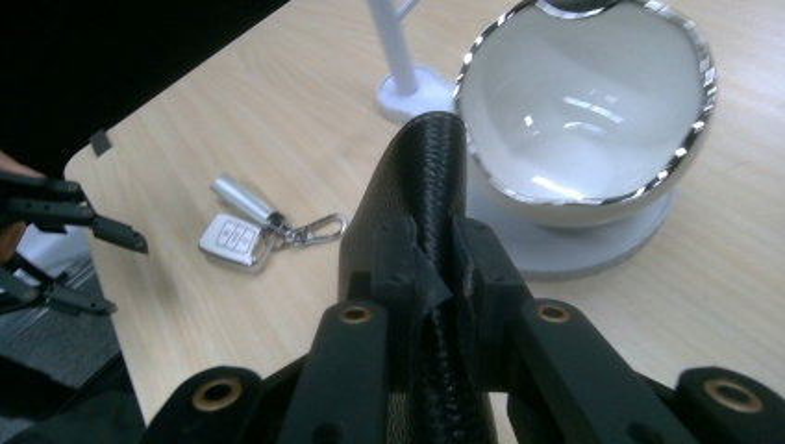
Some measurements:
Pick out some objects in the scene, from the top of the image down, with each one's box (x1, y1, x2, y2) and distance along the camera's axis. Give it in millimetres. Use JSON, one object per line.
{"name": "white stand", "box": [368, 0, 454, 122], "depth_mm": 357}
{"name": "round white chrome bowl", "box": [455, 0, 716, 228], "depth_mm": 253}
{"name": "white stand", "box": [467, 163, 674, 281], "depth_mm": 257}
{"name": "silver car key", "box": [198, 213, 280, 272], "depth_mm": 321}

